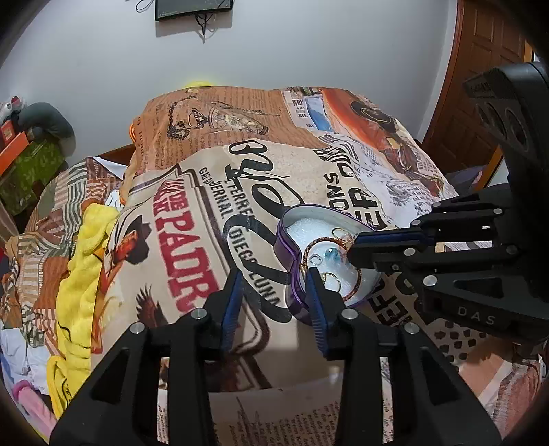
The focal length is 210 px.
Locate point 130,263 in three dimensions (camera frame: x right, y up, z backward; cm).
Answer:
(-13.1, -3.8, -15.6)

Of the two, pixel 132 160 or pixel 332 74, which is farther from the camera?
pixel 332 74

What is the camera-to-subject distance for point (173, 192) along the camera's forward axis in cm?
20.8

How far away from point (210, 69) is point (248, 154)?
104.7cm

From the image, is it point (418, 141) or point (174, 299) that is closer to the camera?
point (174, 299)

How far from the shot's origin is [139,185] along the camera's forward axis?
0.298 metres

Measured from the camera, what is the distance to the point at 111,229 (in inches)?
11.38

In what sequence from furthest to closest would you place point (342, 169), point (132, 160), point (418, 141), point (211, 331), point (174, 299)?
point (418, 141) → point (132, 160) → point (342, 169) → point (174, 299) → point (211, 331)

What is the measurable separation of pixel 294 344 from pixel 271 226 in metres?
0.113

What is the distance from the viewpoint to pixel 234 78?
101.6 cm

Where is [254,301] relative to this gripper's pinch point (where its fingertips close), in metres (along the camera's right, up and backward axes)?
(-0.016, -0.027, -0.023)

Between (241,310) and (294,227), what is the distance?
0.086m

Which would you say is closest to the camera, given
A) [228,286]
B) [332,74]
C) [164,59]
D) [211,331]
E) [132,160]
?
[211,331]

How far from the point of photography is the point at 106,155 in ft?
1.814

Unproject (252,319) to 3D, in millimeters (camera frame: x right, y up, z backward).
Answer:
(-16, -71, -141)

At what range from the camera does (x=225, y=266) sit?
0.169 m

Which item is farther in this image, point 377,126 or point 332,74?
point 332,74

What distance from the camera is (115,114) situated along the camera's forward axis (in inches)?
34.68

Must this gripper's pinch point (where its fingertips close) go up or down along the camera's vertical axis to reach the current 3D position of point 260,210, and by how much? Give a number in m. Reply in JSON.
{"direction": "up", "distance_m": 0.046}

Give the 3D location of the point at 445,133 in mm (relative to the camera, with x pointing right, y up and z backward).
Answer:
(1624, 834, -1383)

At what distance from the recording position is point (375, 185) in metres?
0.284

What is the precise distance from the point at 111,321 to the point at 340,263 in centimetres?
21.4

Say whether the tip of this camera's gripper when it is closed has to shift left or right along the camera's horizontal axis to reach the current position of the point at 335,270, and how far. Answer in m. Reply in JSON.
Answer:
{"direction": "right", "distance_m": 0.048}

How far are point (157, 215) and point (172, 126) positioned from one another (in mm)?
262

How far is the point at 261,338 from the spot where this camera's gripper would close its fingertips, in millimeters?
48

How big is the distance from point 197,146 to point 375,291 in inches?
12.77

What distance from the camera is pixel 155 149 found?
330 mm
